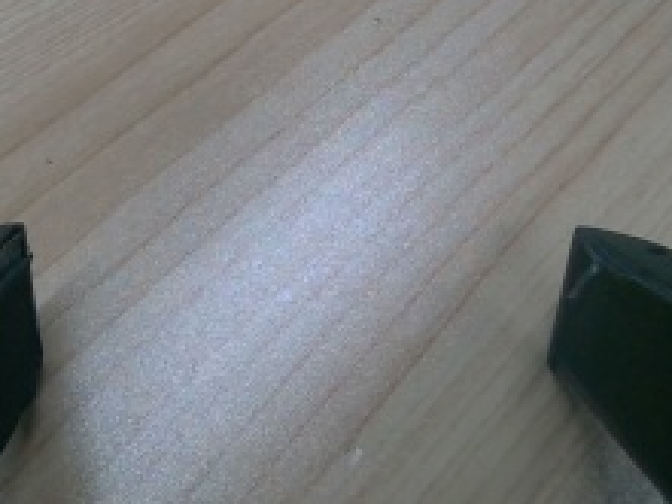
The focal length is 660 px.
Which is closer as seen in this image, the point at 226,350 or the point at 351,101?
the point at 226,350

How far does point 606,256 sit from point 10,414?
3.02 inches

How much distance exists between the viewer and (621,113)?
0.133m

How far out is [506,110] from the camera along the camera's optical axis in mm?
130

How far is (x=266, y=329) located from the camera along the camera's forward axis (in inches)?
4.12

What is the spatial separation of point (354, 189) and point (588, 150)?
4.5 centimetres

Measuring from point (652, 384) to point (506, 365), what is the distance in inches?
1.30

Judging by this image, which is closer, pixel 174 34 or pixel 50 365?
pixel 50 365

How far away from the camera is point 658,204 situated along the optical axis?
0.408 feet

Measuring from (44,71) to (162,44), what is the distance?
0.077 ft

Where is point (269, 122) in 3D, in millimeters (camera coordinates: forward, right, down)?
(123, -13, -24)

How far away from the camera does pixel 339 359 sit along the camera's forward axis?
0.104m

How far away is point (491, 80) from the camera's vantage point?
0.133 metres

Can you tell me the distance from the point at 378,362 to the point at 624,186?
0.188ft

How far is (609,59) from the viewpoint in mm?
139

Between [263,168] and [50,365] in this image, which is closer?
[50,365]

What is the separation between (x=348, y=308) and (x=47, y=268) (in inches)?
1.97

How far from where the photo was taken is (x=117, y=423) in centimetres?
9.5

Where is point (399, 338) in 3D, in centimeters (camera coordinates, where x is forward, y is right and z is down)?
(10.7, 1.0, 1.4)

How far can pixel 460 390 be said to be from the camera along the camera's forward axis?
0.343ft

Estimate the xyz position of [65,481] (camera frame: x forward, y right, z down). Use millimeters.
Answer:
(90, -39, 33)
